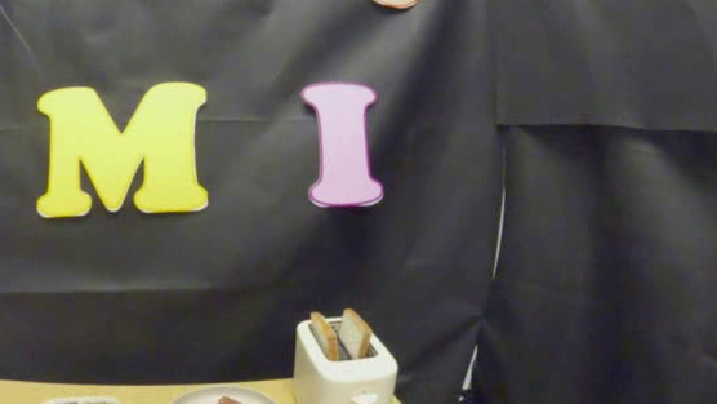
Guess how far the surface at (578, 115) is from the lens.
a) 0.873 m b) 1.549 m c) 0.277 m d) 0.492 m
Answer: a)
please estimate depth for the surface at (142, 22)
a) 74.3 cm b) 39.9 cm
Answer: a)
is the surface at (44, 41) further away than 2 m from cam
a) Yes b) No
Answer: b)
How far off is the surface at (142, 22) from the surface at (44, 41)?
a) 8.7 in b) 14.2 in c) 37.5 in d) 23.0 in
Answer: a)
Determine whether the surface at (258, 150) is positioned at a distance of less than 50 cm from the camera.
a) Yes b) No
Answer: b)
